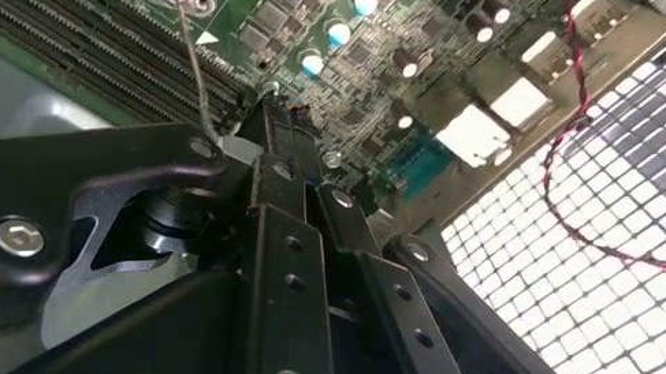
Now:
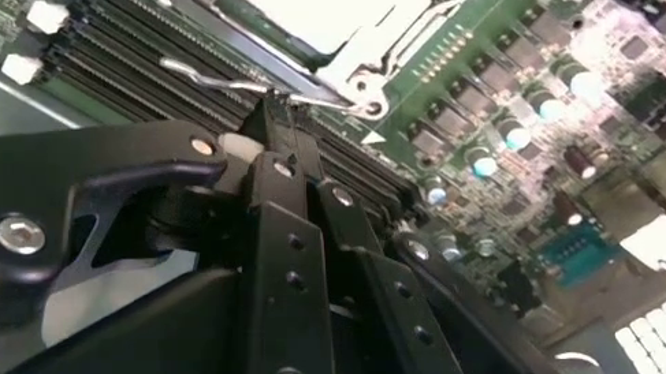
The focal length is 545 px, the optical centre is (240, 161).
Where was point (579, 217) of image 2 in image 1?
[408, 120]
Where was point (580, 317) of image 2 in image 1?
[416, 222]
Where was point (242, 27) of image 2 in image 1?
out of view
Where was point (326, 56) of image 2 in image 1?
out of view
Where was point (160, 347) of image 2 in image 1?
on the gripper
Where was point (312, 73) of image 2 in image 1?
out of view
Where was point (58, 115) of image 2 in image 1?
out of view
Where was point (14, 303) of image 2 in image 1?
on the gripper
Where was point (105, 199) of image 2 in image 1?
on the gripper
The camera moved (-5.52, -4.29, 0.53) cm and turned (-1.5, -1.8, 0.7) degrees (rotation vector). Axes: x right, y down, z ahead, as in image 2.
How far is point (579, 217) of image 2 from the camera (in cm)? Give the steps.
Match in image 1: (408, 120)
Lens distortion: small
Corrected for the turn = (408, 120) rotated by (1.5, 1.8, -0.7) degrees = (427, 103)
Disparity in x = 427 - 579 = -152 px
Pixels from centre = 427 - 240 = 187 px
Depth = (focal length · move right - pixels from centre · move ahead) / disparity = (545 · (-5.52) - 187 · 0.53) / (-152) = (-3008.4 - 99.11) / (-152) = -3107.51 / (-152) = 20.4 cm
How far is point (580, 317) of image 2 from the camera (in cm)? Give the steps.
Match in image 1: (416, 222)
Lens distortion: small
Corrected for the turn = (416, 222) rotated by (1.5, 1.8, -0.7) degrees = (435, 206)
Disparity in x = 435 - 580 = -145 px
Pixels from centre = 435 - 240 = 195 px
Depth = (focal length · move right - pixels from centre · move ahead) / disparity = (545 · (-5.52) - 195 · 0.53) / (-145) = (-3008.4 - 103.35) / (-145) = -3111.75 / (-145) = 21.5 cm
